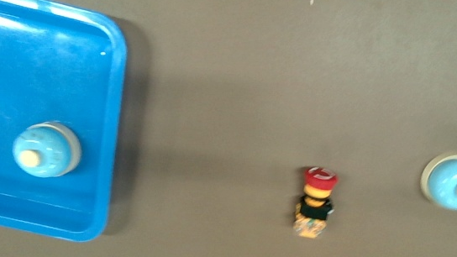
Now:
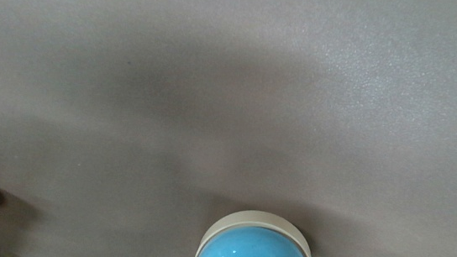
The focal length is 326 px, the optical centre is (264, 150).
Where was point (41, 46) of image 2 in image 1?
[352, 104]
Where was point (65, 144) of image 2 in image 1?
[363, 142]
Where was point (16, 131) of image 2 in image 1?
[341, 142]
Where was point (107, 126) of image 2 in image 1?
[382, 131]
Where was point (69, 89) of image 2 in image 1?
[365, 119]
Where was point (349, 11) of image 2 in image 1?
out of view
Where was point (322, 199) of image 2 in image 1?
out of view
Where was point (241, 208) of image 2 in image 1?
[443, 154]
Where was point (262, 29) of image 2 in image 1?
[446, 77]
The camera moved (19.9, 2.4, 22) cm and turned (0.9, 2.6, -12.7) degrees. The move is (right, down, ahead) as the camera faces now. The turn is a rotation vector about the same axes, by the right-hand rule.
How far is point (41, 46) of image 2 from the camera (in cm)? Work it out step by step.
In image 1: (352, 104)
Lens distortion: small
With the camera's turn undone = (352, 104) rotated by (-0.9, -2.6, 12.7) degrees = (344, 128)
Shift in x = 344 - 41 = 303 px
Pixels from centre = 344 - 264 = 80 px
Depth = (focal length * move right - pixels from centre * move ahead) / shift = (326 * 19.9 - 80 * 22) / 303 = (6487.4 - 1760) / 303 = 4727.4 / 303 = 15.6 cm
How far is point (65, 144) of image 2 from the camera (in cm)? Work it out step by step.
In image 1: (363, 142)
Lens distortion: small
With the camera's turn undone = (363, 142) rotated by (-0.9, -2.6, 12.7) degrees = (346, 167)
Shift in x = 346 - 65 = 281 px
Pixels from centre = 346 - 264 = 82 px
Depth = (focal length * move right - pixels from centre * move ahead) / shift = (326 * 19.9 - 82 * 22) / 281 = (6487.4 - 1804) / 281 = 4683.4 / 281 = 16.7 cm
